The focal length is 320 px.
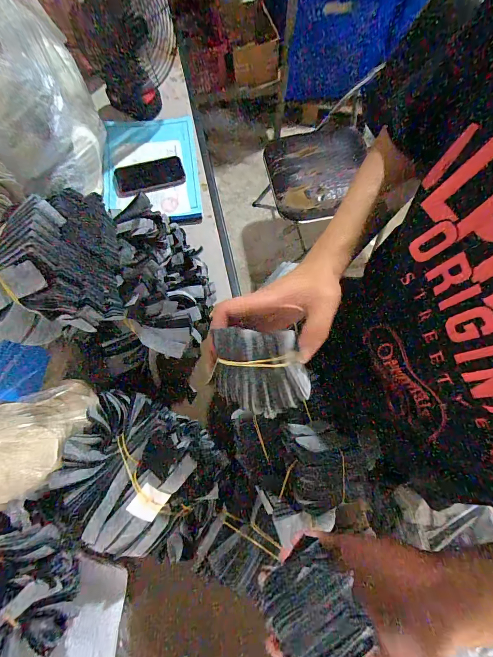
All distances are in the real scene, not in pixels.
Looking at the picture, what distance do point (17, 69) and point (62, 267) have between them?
1.275 ft

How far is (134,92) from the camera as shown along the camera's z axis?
2.711 feet

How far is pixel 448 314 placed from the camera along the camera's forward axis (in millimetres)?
241

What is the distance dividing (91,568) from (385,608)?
45.7 centimetres

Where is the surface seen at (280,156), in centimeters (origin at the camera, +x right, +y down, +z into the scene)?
(12.6, -63.6, 118.6)

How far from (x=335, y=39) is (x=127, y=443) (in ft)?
5.703

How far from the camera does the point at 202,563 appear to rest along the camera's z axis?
16.96 inches

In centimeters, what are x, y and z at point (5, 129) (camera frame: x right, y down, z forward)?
(-40.3, -33.4, 54.9)

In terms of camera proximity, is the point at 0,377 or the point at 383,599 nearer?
the point at 383,599

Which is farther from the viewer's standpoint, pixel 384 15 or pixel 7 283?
pixel 384 15

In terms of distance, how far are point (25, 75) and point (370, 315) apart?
0.656 meters

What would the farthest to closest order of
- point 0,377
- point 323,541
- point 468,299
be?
point 0,377, point 323,541, point 468,299

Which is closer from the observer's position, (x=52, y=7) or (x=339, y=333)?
(x=339, y=333)

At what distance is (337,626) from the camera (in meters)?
0.234

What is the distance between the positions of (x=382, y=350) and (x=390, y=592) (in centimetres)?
18.8

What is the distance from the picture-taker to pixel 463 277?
22.4 cm

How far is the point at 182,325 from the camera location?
0.475 metres

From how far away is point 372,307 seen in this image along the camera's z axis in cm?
30.7

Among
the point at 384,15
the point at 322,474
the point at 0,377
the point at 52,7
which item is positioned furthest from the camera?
the point at 384,15

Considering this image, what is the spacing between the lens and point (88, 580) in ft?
1.627

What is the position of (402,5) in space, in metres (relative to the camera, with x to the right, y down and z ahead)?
(0.657, -1.358, 1.337)

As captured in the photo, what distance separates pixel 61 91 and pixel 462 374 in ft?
2.603

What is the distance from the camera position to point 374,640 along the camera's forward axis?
230 millimetres
